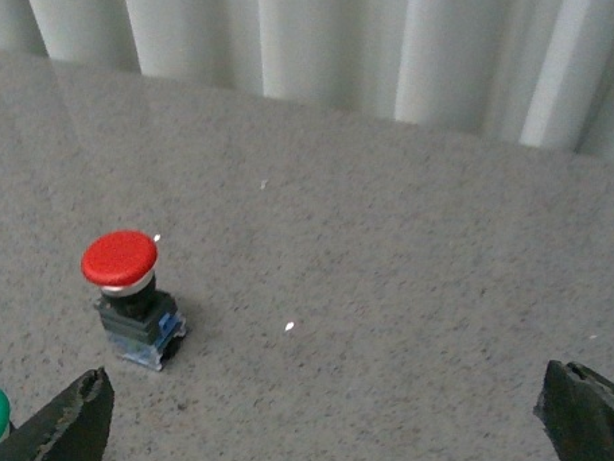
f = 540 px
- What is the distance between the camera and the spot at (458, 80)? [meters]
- The camera is 0.497 m from the spot at (458, 80).
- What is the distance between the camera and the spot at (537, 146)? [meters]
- About 0.479 m.
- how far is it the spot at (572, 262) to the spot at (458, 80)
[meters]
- About 0.208 m apart.
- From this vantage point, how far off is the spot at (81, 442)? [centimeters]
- About 8.1 cm.
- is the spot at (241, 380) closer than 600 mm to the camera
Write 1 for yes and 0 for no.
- 1
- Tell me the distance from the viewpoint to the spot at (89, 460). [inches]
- I'd estimate 3.3 in.
